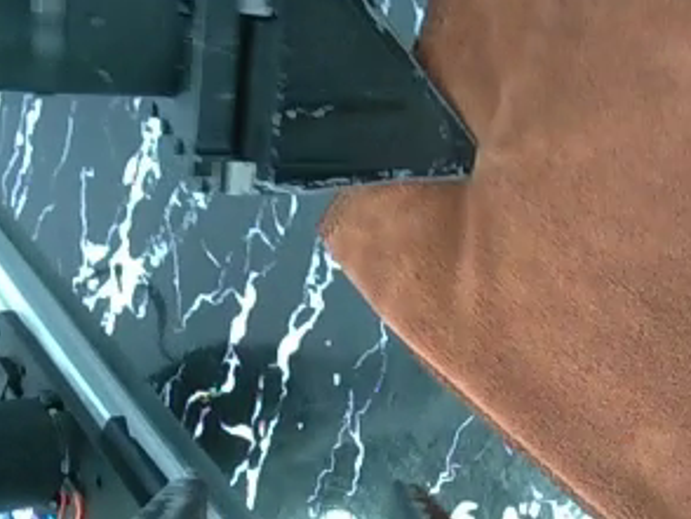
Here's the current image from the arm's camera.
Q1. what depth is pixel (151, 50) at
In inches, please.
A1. 9.5 in

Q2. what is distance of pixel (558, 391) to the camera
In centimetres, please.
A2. 27.9 cm

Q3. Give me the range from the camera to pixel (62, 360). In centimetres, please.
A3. 51.9 cm

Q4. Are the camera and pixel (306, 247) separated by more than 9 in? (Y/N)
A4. Y

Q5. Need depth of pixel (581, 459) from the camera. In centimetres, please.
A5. 27.2 cm

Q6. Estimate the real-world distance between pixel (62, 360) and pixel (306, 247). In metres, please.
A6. 0.211 m

